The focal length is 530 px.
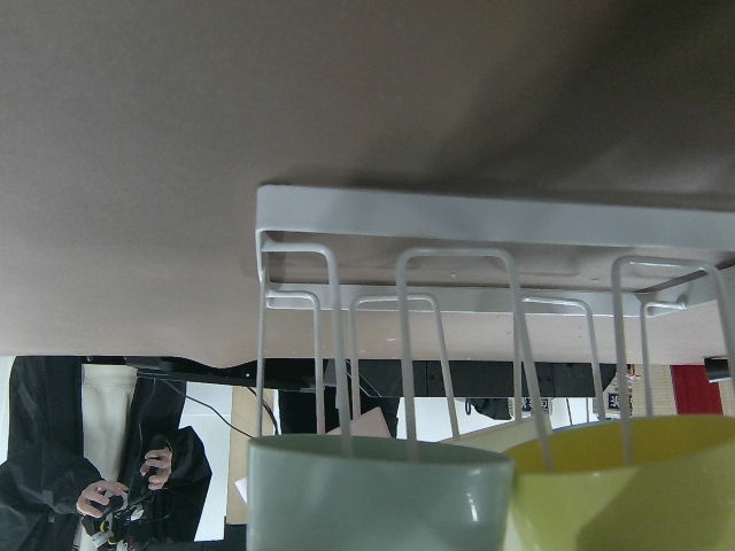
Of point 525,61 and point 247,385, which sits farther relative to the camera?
point 247,385

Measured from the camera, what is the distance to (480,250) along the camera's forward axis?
0.638ft

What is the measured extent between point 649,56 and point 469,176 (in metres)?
0.061

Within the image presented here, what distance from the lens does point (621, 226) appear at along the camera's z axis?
0.178 meters

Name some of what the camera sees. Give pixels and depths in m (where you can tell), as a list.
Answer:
- green cup (380,495): 0.120 m
- wire rack (495,216)

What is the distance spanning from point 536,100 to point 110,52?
90 mm

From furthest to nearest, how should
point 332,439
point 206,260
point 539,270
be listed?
1. point 539,270
2. point 206,260
3. point 332,439

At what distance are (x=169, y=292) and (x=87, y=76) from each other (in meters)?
0.208

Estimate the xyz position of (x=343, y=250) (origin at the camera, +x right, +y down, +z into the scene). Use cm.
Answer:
(-1.0, -1.2, 22.9)

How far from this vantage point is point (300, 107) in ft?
0.402

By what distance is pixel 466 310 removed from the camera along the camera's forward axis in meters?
0.298

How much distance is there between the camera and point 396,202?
167mm

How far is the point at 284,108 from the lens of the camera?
12.3 cm

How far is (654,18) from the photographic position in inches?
3.77

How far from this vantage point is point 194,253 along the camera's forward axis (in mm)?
232

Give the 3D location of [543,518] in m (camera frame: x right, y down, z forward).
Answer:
(0.049, 0.067, 0.148)

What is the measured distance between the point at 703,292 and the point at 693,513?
0.182m
